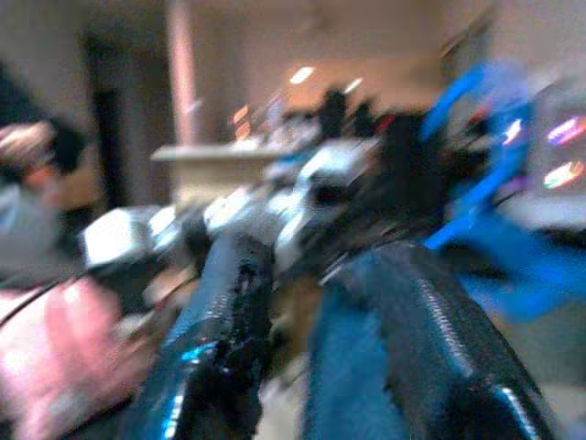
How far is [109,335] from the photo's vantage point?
975mm

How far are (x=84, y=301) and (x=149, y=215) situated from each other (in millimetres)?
736

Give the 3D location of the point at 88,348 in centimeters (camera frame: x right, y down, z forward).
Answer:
(-52.0, 34.0, 92.7)

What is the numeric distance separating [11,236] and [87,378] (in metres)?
0.81

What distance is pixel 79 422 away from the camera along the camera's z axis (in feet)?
3.02

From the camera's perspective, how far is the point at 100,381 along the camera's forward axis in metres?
0.94

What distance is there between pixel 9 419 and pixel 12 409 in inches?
3.84

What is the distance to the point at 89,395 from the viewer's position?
0.92m

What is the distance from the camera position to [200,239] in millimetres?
347

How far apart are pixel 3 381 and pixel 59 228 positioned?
83.1 centimetres

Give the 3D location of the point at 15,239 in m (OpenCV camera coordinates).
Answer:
(-0.213, 0.019, 0.279)

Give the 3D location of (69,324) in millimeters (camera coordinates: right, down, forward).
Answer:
(-559, 274, 910)

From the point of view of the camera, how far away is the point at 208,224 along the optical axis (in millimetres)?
344

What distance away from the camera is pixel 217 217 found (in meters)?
0.34

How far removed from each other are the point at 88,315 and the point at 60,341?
0.262 ft

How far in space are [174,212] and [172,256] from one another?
43mm

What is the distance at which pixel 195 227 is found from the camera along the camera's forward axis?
1.138 ft

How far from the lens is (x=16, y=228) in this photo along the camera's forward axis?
0.913ft
